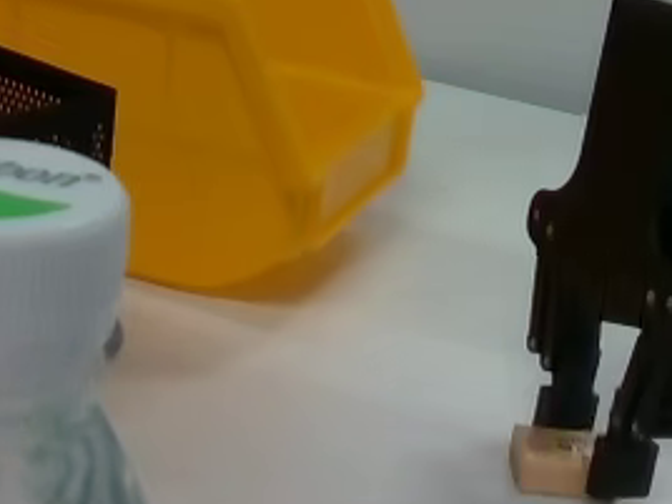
Looking at the picture, what's the actual width of the eraser at column 547, row 460? Roughly is fine. Tell me briefly.
roughly 24 mm
